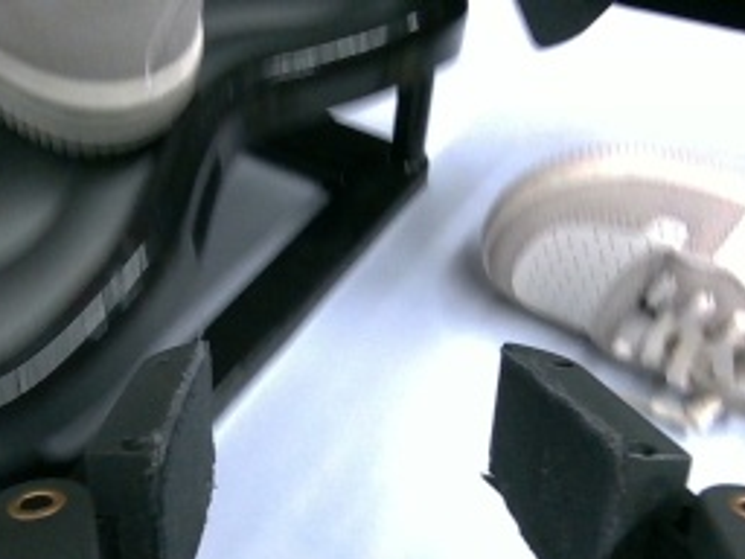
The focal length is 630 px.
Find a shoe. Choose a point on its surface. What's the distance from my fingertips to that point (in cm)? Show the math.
Where the fingertips would meet: pixel (357, 385), depth ≈ 11.2 cm
Shoe: pixel (734, 283), depth ≈ 20.4 cm
Ahead = object depth - fingertip depth = 20.4 - 11.2 = 9.2 cm
Right of the fingertips ≈ 13.2 cm
Down from the fingertips ≈ -2.8 cm
Straight-line distance = √(ahead² + right² + down²) = √(9.2² + 13.2² + (-2.8)²) = 16.3 cm
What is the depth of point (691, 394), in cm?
23.4
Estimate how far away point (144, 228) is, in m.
0.153
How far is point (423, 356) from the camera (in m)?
0.262
